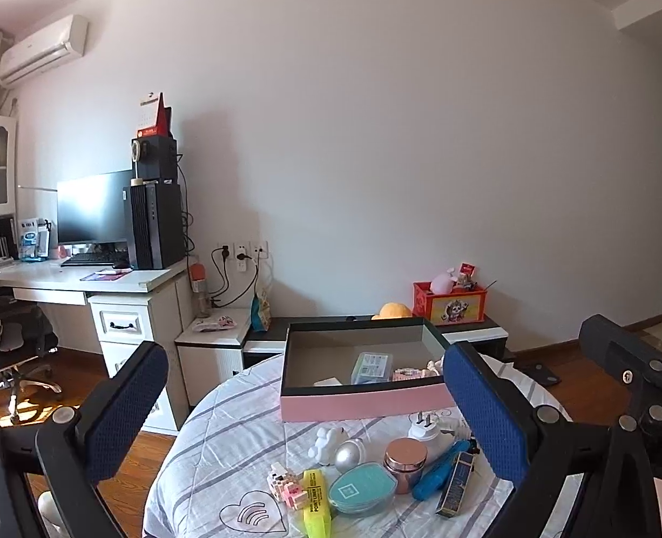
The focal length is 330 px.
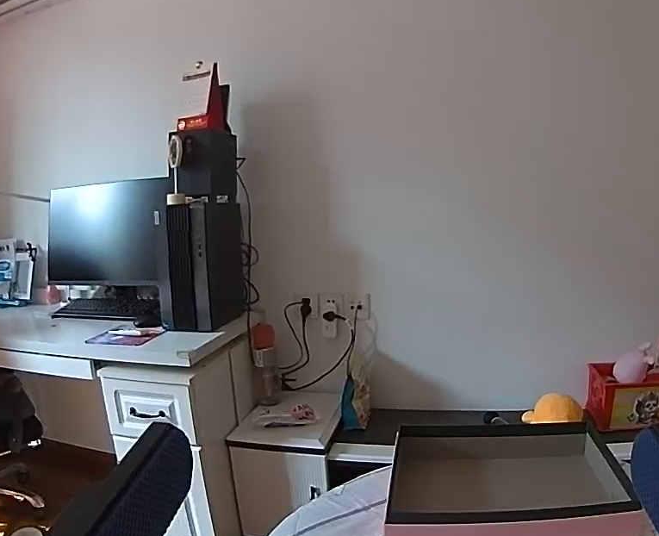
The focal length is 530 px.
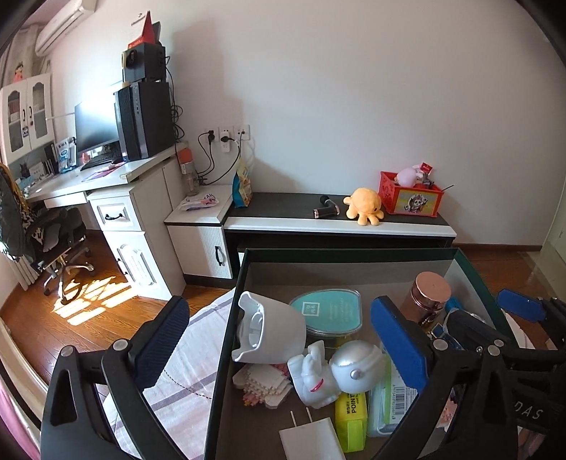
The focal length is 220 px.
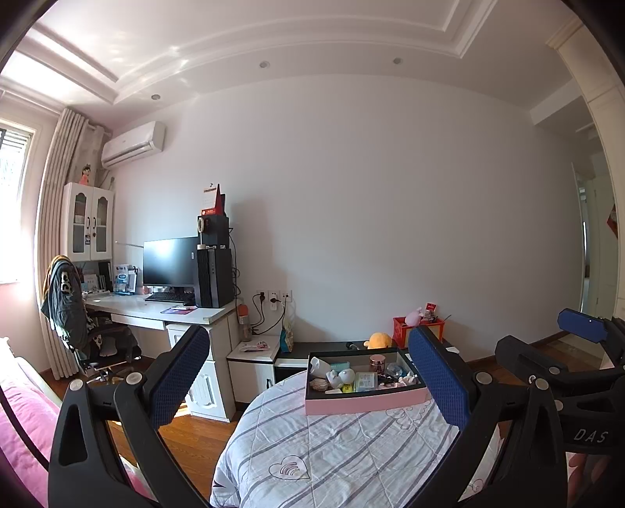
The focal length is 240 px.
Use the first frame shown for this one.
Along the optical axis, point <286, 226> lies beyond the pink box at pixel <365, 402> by 3.8 ft.
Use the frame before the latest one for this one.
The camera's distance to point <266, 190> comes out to 4.2 ft.
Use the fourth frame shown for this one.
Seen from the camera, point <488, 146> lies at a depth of 5.2 ft.
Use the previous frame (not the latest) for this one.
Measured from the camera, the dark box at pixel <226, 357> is 0.5 ft away.
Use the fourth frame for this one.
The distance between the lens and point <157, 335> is 6.0 ft.
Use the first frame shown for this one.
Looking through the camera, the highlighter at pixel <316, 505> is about 0.9 ft away.
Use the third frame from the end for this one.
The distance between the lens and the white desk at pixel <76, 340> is 4.7 ft.
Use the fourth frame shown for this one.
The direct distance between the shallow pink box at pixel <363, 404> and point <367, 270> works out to 4.2 ft.
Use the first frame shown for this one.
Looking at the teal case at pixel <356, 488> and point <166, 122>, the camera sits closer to the teal case at pixel <356, 488>.
